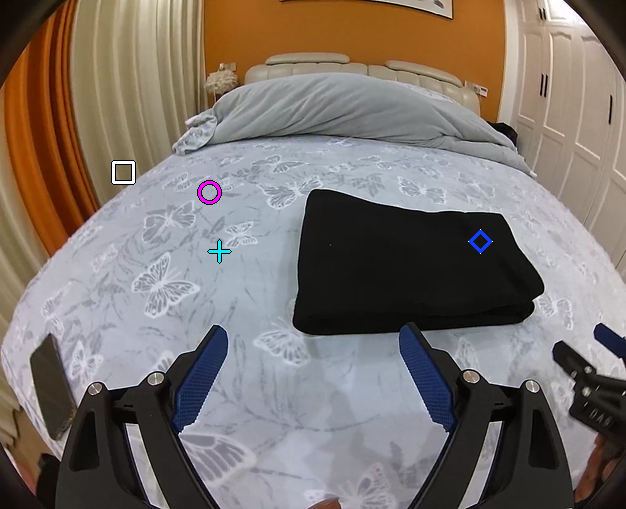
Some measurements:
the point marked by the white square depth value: 1.072 m.
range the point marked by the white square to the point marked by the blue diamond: 1.702 m.
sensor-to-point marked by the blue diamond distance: 0.281 m.
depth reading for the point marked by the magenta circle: 0.487 m.
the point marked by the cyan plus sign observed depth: 0.337 m.
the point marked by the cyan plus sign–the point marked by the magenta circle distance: 0.224 m.
